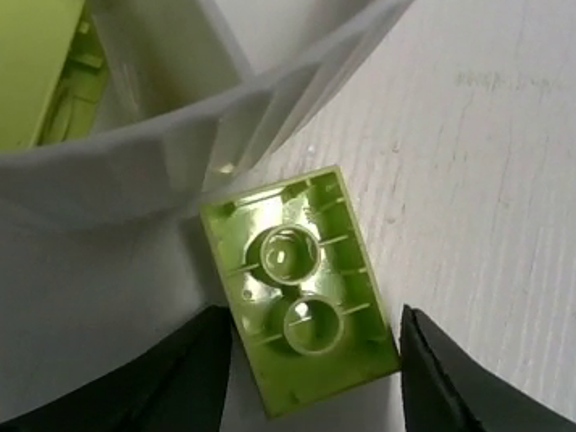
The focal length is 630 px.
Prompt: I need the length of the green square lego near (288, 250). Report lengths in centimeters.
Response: About 5 cm

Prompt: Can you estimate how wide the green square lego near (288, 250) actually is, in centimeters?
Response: About 3 cm

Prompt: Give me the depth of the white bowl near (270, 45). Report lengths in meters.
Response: About 0.15 m

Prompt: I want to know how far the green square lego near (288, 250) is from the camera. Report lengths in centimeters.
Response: About 14 cm

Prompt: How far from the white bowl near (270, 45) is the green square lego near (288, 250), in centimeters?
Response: About 5 cm

